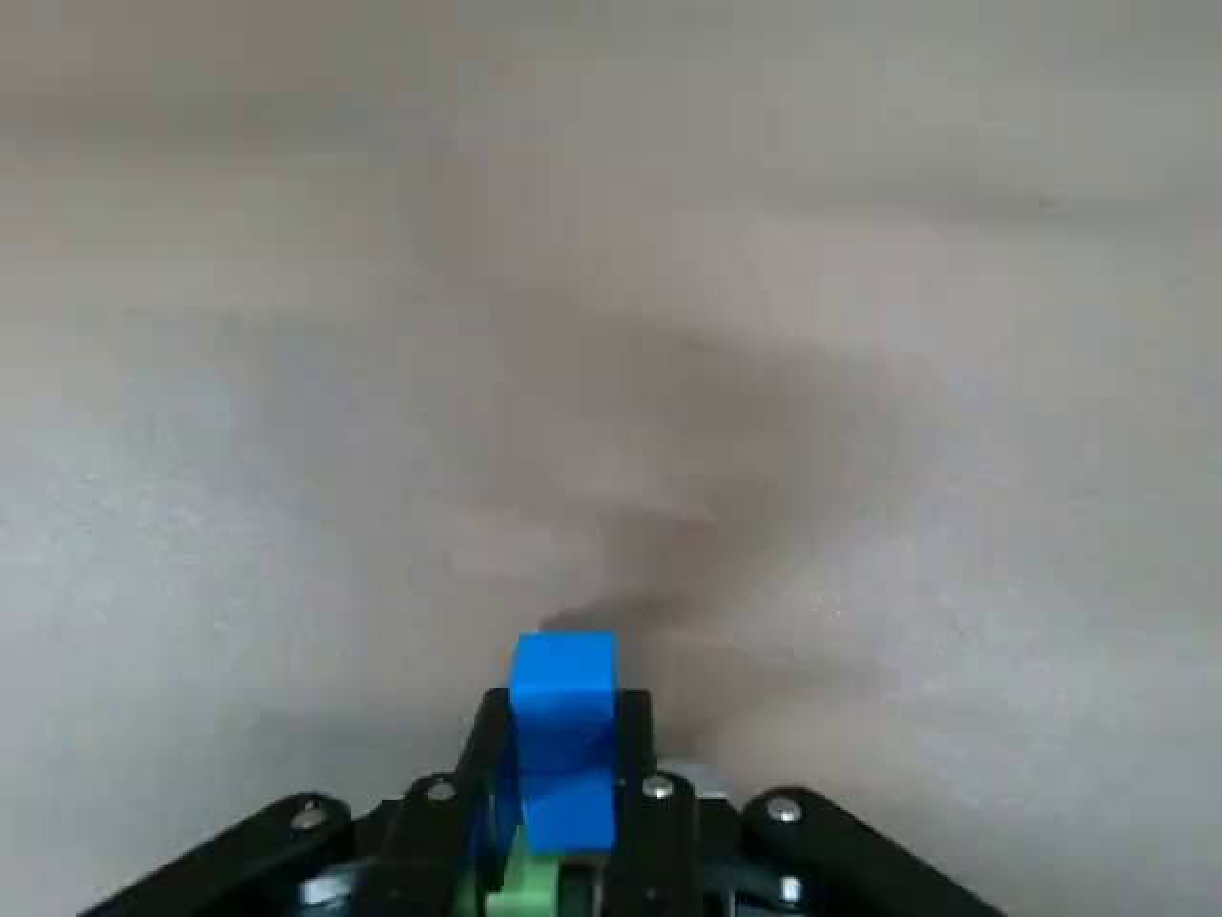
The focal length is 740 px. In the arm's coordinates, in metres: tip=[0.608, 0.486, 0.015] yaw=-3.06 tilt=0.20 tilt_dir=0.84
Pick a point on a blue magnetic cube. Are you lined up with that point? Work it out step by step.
Blue magnetic cube: pixel (562, 682)
Going straight down, the gripper lands at: (573, 720)
Gap right in the image ≈ 0.003 m
Gap up in the image ≈ 0.019 m
Image right, in the arm's axes = (cos(yaw), sin(yaw)) = (cos(-3.06), sin(-3.06)) = (-0.997, -0.082)
Image up, in the arm's axes = (-sin(yaw), cos(yaw)) = (0.082, -0.997)
Move = gap right · image right + gap up · image up = 0.003 · (-0.997, -0.082) + 0.019 · (0.082, -0.997) = (-0.001, -0.019) m
Target = tip + move = (0.608, 0.486) + (-0.001, -0.019) = (0.607, 0.467) m
Length of the move = √((-0.001)² + (-0.019)²) = 0.019 m
Lined up (within 0.02 m)? 0.019 < 0.02, so yes
